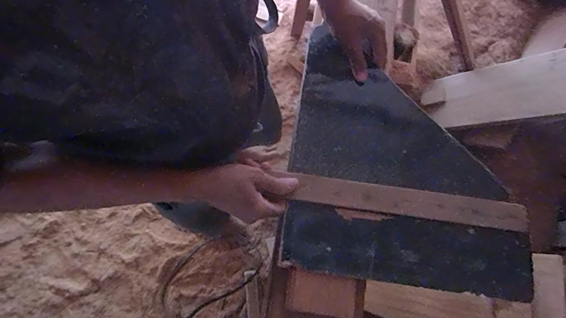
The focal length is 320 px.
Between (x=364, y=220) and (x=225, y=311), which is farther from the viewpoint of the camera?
(x=225, y=311)

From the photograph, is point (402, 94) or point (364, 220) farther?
point (402, 94)

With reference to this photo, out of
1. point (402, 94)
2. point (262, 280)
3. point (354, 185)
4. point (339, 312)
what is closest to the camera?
point (339, 312)

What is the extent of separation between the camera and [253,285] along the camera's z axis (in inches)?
43.19

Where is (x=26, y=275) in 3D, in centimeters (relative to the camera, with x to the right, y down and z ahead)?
(-89.3, 40.5, 112.5)

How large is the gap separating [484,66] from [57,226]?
1.607 metres

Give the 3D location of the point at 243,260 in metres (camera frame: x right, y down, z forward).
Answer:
(-0.139, 0.356, 1.138)

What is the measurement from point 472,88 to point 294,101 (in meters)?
0.634

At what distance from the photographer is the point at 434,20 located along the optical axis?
49.80 inches

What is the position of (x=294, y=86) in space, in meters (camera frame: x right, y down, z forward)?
(0.047, -0.302, 1.350)

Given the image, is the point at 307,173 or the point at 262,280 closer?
the point at 307,173

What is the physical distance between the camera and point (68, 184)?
351mm

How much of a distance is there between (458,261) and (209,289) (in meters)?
0.896

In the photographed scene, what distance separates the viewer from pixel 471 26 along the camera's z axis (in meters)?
1.196

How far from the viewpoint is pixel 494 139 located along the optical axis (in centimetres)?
104.2

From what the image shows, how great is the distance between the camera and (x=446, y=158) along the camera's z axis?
490 millimetres

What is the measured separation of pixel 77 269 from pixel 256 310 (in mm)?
655

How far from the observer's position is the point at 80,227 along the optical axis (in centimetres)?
117.4

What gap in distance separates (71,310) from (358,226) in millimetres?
1123

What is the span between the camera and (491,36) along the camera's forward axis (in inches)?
44.94

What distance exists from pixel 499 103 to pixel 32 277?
5.414 ft

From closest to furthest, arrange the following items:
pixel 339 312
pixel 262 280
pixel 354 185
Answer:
pixel 339 312
pixel 354 185
pixel 262 280

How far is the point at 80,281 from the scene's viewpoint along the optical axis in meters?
1.132
